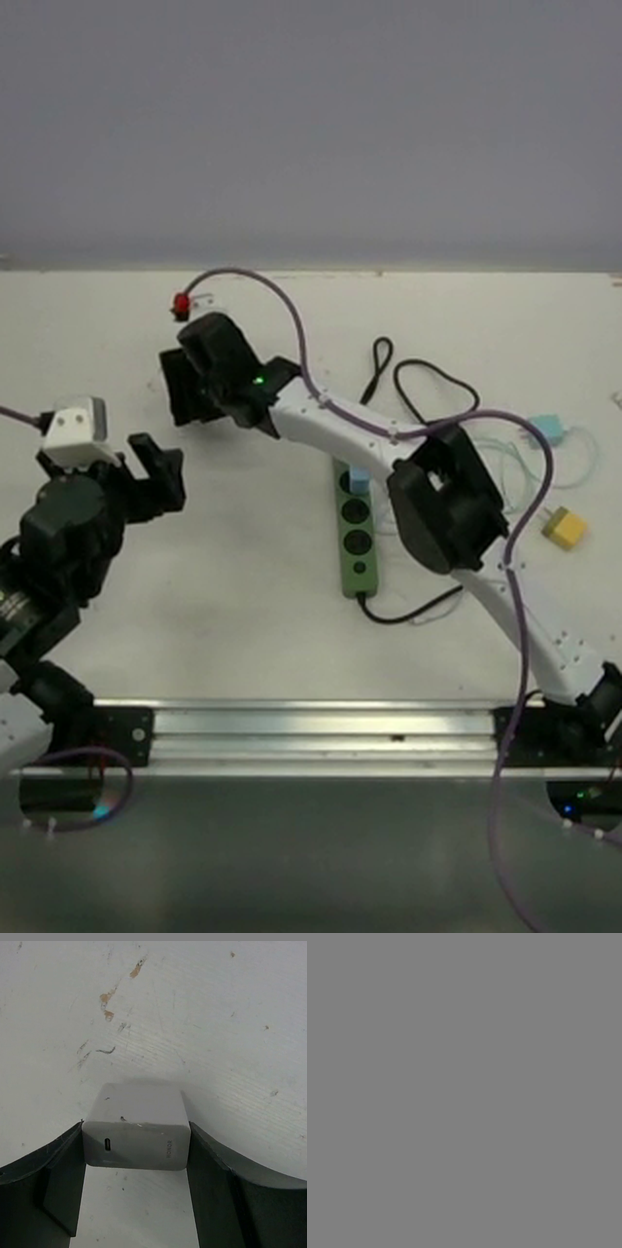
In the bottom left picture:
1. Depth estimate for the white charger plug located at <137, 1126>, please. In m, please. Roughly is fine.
0.12 m.
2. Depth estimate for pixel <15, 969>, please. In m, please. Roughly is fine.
0.21 m.
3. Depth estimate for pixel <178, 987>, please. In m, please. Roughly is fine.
0.19 m.
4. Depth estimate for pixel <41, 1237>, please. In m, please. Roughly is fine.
0.07 m.
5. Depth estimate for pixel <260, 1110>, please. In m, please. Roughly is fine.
0.18 m.
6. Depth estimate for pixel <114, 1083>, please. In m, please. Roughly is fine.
0.20 m.
